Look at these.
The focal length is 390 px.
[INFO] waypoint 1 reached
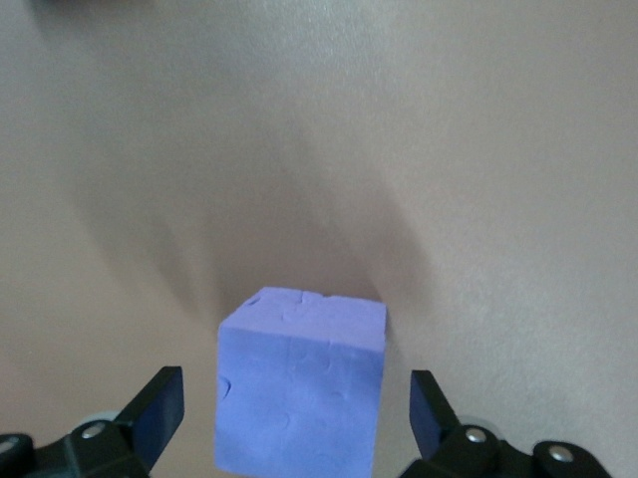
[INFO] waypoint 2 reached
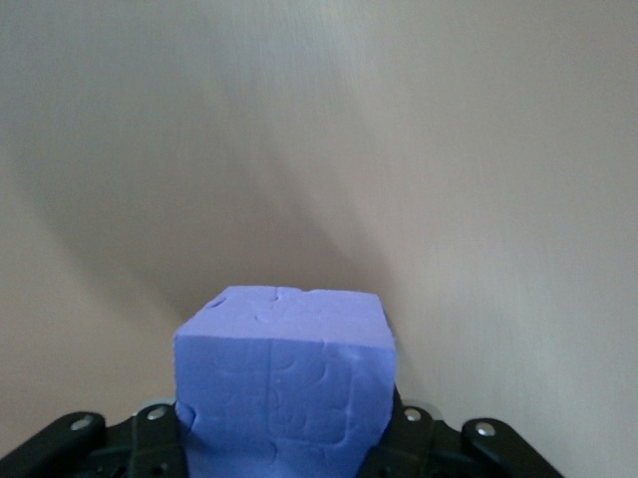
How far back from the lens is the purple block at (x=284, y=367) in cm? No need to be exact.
10
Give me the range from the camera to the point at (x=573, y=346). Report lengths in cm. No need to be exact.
17
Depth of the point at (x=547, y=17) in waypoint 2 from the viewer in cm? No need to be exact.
15
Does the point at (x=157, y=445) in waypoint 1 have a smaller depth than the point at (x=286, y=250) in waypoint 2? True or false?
true
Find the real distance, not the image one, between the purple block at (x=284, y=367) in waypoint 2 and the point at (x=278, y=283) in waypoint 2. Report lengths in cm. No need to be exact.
8
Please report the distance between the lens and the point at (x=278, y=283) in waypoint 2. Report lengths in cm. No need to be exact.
18
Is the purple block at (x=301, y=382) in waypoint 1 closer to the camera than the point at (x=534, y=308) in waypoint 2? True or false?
true
